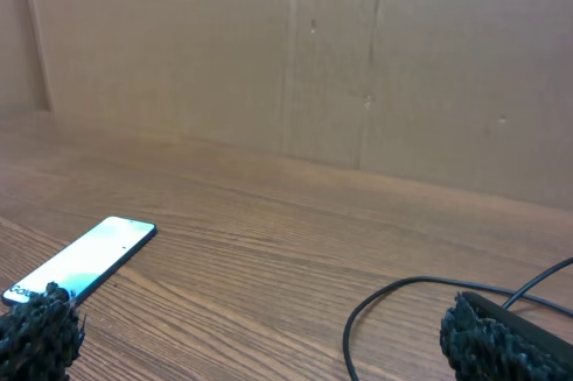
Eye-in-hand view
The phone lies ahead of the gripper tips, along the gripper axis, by 25.0 cm.
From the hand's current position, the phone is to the left.
